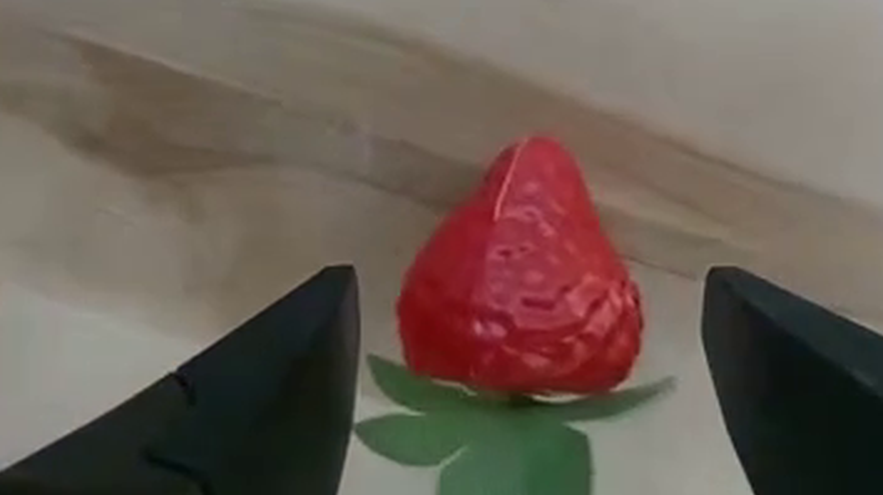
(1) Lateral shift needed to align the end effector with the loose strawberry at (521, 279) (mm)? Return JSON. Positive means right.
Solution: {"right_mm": -5}
